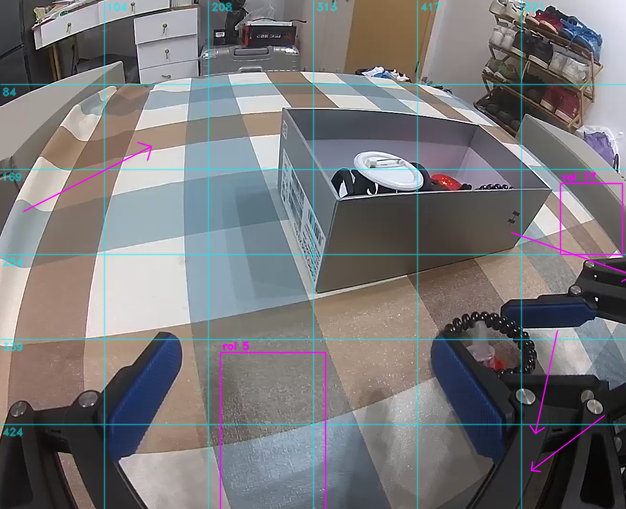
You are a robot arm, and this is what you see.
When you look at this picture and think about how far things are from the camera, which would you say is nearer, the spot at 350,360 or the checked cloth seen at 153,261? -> The spot at 350,360
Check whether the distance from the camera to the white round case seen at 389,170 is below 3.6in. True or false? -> False
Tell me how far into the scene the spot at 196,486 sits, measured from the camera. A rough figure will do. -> About 3in
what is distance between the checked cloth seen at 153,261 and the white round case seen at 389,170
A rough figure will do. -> About 6in
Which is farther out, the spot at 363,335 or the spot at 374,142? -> The spot at 374,142
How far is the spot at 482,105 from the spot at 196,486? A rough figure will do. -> About 77in
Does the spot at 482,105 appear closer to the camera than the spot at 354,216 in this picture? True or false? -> False
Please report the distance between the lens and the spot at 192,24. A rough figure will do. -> About 42in
